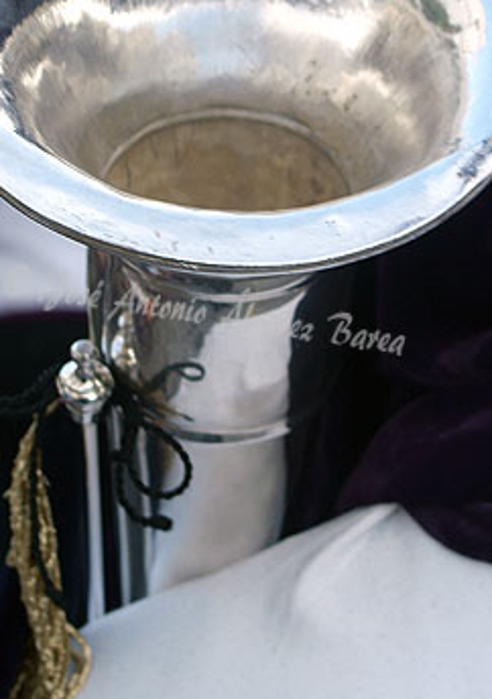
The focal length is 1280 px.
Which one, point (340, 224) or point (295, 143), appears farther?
point (295, 143)

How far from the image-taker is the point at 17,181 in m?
1.07

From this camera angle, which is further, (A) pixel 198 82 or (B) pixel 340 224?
(A) pixel 198 82

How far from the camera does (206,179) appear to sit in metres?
1.34

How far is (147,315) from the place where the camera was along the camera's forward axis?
1.30 m

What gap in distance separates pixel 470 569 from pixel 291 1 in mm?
619

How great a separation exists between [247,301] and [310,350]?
0.45ft

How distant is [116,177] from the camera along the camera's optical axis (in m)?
1.31

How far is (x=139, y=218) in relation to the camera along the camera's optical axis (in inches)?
41.4

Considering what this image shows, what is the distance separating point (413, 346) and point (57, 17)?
0.53 m

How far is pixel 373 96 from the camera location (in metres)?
1.29

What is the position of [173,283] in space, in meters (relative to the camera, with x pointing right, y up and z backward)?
(-0.07, 0.06, -1.23)

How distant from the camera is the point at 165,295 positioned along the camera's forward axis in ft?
4.12

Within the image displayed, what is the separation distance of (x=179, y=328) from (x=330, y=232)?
0.28 meters

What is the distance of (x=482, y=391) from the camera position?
1.39 m

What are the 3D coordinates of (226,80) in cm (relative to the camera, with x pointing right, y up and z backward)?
(-2, 29, -134)

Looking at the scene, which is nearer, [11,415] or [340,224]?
[340,224]

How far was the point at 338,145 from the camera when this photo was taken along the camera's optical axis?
1.32 m

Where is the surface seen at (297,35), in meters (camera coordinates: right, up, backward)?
(0.06, 0.33, -1.33)

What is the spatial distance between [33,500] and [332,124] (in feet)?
1.72

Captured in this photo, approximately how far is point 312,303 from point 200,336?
0.41ft
